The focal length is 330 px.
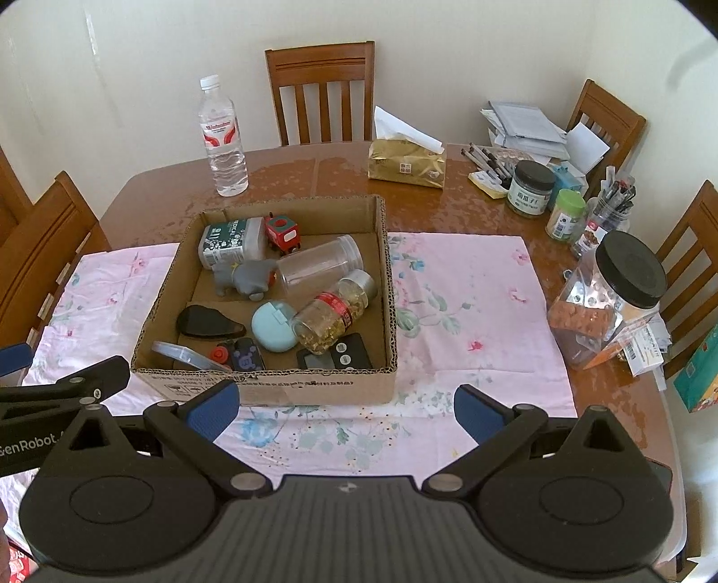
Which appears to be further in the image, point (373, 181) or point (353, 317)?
point (373, 181)

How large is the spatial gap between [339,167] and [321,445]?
486 millimetres

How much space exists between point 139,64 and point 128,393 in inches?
51.58

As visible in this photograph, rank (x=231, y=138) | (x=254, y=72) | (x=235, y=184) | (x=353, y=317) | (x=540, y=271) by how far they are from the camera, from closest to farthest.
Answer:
1. (x=353, y=317)
2. (x=540, y=271)
3. (x=231, y=138)
4. (x=235, y=184)
5. (x=254, y=72)

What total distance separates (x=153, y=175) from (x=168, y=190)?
11.6 centimetres

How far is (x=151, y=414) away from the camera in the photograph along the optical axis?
0.256ft

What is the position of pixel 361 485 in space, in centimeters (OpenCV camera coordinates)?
(0.2, 3.3, 5.6)

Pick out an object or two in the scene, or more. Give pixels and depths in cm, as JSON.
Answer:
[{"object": "tissue box", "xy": [406, 166], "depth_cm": 51.1}, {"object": "cardboard box", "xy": [385, 279], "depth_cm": 33.5}, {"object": "pink floral cloth", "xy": [467, 287], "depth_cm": 40.4}, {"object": "large black-lidded jar", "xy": [615, 296], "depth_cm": 25.1}]

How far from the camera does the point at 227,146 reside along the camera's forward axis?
18.53 inches

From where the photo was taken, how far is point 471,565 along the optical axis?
3.5 cm

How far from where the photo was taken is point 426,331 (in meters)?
0.37

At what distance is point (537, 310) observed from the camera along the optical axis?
37.7 cm

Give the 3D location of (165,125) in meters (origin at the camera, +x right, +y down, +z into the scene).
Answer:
(-0.779, -0.773, 1.105)

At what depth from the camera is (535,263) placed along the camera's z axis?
16.80 inches

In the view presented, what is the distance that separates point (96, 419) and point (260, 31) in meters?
1.30

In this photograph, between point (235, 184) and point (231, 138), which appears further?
point (235, 184)

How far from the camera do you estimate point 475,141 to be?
1.24 metres

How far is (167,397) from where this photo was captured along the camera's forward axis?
31.4 centimetres
